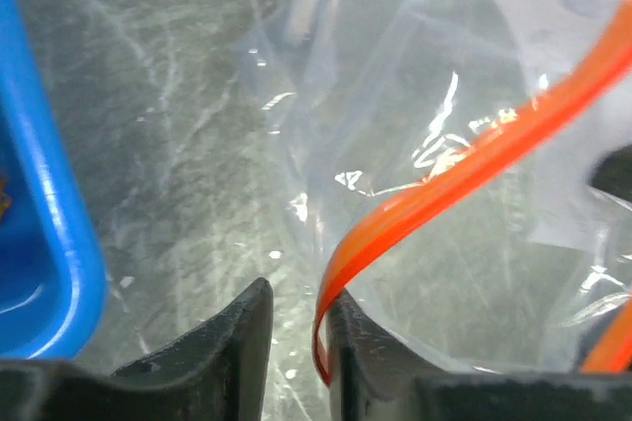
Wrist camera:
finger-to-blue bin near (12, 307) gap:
22.9 centimeters
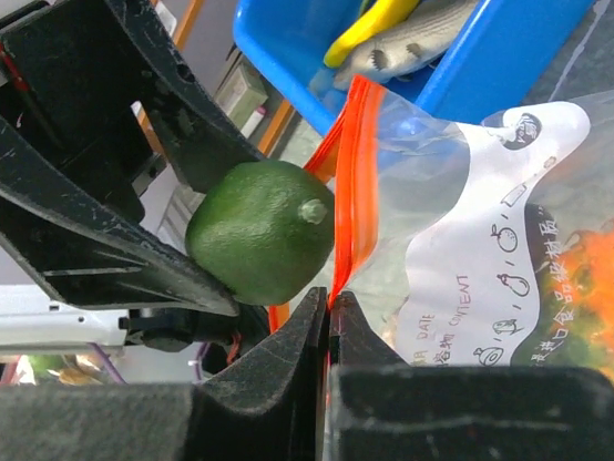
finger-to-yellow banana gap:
40.5 centimeters
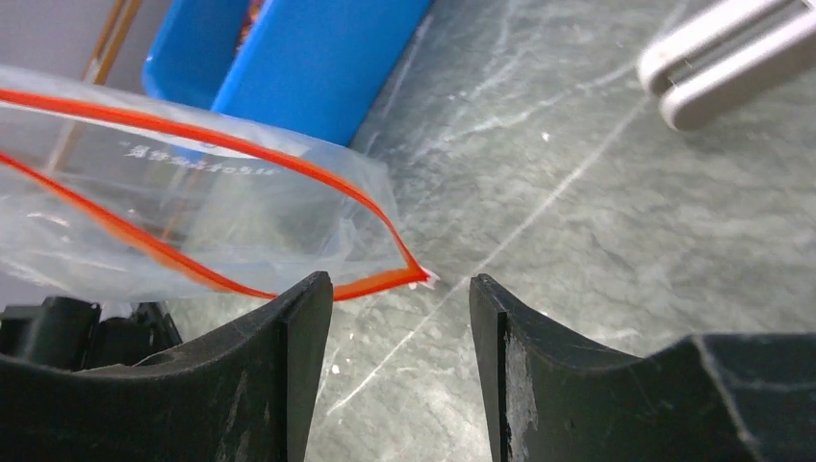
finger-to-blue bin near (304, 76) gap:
22.8 centimeters
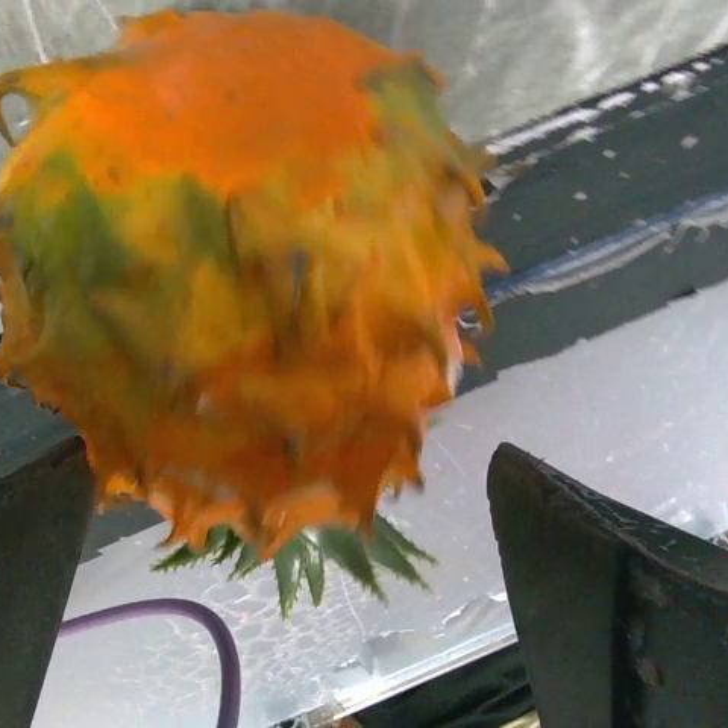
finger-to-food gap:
6.6 centimeters
